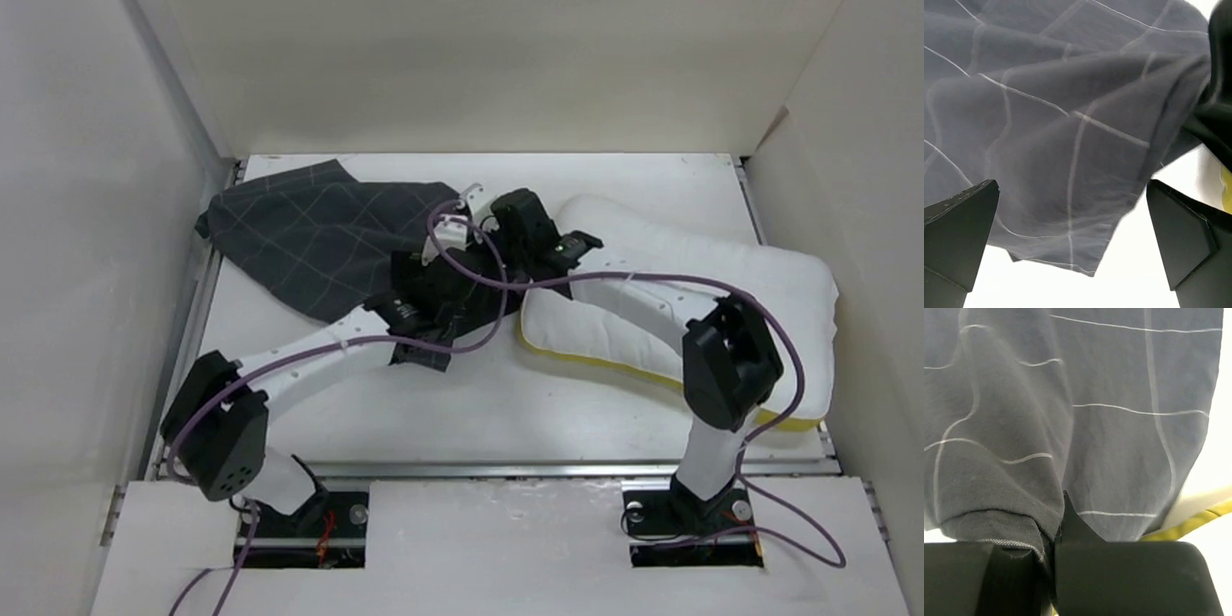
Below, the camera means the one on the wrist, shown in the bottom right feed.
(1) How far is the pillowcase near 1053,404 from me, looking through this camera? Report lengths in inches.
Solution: 8.4 inches
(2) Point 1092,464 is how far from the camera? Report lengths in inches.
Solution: 8.7 inches
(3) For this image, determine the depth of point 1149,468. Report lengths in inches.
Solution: 9.2 inches
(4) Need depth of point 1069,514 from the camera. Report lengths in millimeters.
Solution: 103 millimeters
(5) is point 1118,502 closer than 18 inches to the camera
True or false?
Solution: true
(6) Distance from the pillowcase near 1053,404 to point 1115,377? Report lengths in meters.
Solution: 0.070 meters
